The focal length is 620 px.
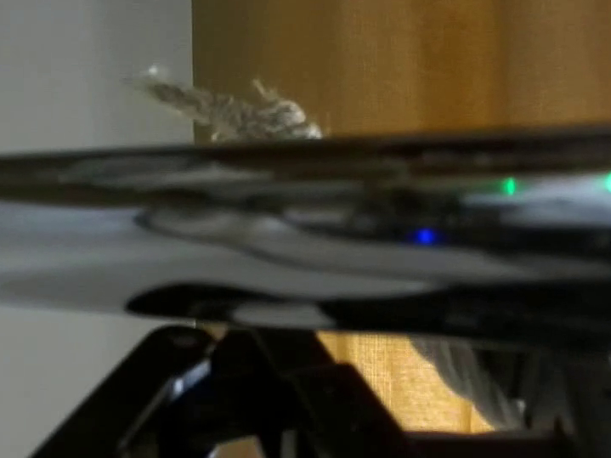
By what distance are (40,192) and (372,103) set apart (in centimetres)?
83.5

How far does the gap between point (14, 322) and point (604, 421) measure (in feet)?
4.880

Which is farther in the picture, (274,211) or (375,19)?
(375,19)

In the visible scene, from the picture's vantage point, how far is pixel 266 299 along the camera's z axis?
7.6cm

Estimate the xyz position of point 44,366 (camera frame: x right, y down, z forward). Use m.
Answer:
(-0.580, 0.306, 1.358)

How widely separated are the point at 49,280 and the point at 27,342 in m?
1.437

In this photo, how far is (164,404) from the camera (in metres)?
0.100

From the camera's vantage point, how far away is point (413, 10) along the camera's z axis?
872 mm

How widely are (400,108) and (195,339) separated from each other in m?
0.800

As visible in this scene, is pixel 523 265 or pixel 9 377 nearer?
pixel 523 265

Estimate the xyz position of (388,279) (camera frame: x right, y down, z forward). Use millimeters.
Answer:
(9, 5, 68)

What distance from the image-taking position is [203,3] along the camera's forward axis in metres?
0.986

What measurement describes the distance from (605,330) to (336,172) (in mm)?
32

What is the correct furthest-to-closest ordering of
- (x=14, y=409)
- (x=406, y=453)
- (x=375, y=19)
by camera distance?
(x=14, y=409), (x=375, y=19), (x=406, y=453)

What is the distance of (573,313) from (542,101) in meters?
0.816

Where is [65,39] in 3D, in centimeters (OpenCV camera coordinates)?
(-51.5, -40.8, 131.0)

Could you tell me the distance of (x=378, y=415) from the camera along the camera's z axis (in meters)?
0.093

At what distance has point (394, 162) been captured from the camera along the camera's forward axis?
68 mm

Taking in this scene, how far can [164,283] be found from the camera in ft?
0.264

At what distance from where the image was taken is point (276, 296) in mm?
75

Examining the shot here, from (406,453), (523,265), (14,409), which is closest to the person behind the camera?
(523,265)

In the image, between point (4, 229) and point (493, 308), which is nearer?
point (493, 308)

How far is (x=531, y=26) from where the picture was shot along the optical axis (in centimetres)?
81.7
